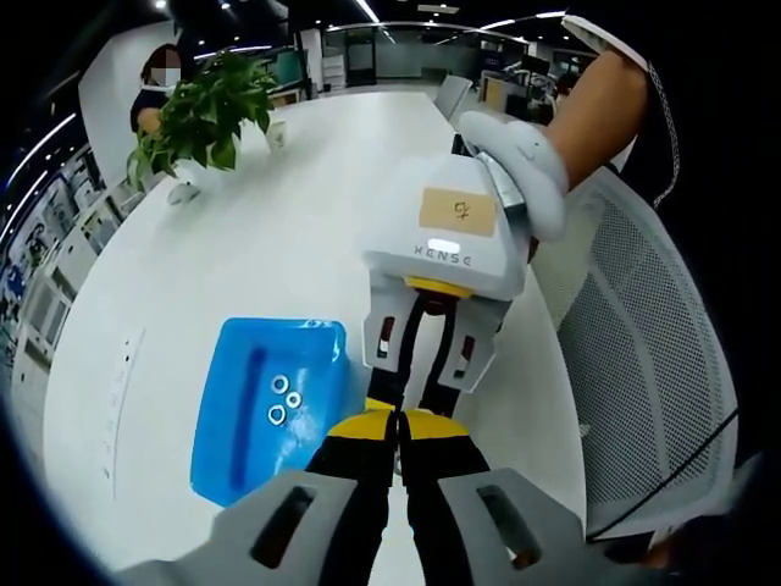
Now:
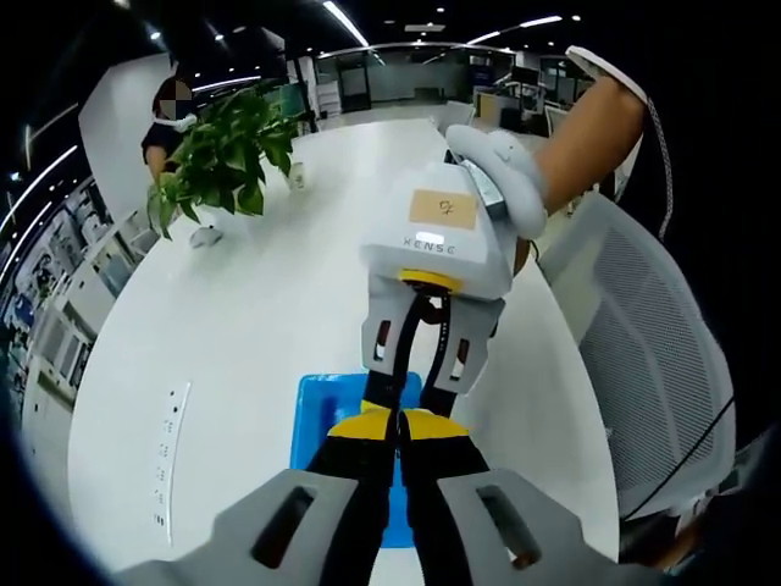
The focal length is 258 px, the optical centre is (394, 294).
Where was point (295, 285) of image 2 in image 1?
[253, 235]
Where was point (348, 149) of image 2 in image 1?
[338, 115]
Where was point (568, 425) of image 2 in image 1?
[534, 414]
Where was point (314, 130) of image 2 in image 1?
[309, 97]
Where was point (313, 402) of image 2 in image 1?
[237, 350]
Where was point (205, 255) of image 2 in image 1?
[181, 211]
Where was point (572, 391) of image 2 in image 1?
[544, 373]
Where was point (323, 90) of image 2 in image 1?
[329, 63]
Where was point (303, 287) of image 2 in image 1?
[259, 238]
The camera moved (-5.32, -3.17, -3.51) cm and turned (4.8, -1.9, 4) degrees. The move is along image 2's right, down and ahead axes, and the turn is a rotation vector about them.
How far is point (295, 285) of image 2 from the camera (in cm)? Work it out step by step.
Match in image 1: (253, 235)
Lens distortion: too large to triangulate
Estimated depth ≈ 40.9 cm
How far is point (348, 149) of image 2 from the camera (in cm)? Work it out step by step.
Match in image 1: (338, 115)
Lens distortion: too large to triangulate
Estimated depth ≈ 94.4 cm
